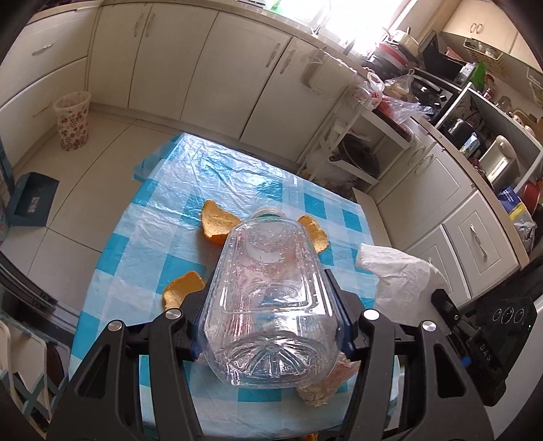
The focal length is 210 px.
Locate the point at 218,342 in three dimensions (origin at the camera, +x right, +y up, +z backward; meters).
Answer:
(-0.021, -0.049, -0.072)

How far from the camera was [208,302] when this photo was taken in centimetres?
8.6

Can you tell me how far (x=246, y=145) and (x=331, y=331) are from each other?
3.831ft

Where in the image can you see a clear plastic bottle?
(268, 289)

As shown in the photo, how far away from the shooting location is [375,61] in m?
1.015

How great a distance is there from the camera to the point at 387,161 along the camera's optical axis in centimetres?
97.4

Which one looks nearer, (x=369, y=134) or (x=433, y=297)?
(x=433, y=297)

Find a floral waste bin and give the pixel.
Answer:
[73, 122]

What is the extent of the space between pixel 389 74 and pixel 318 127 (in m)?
0.702

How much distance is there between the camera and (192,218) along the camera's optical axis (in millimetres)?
293

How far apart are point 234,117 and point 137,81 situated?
0.612 m

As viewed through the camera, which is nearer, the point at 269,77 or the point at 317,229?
the point at 317,229

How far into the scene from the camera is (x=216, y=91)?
0.885 metres

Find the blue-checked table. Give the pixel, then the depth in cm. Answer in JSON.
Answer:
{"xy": [163, 220], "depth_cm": 26.7}

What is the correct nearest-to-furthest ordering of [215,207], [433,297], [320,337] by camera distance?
[320,337], [433,297], [215,207]

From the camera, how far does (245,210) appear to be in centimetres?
35.1

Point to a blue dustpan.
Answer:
[32,199]

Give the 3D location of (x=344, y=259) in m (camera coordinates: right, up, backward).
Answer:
(0.146, -0.077, -0.387)

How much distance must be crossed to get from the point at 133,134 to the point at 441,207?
4.991 ft

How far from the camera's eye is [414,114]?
0.798 metres

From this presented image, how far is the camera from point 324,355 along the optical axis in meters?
0.073
